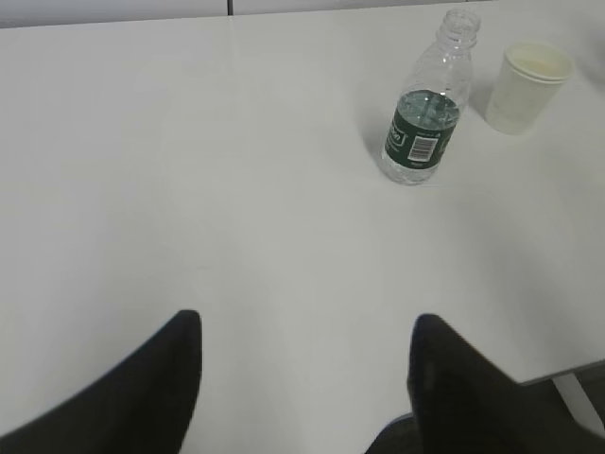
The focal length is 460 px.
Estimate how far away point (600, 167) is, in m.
0.500
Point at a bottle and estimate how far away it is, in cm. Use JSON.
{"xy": [433, 99], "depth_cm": 38.0}
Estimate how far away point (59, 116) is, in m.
0.484
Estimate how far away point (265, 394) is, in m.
0.329
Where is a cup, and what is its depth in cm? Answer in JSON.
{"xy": [534, 70], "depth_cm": 47.2}
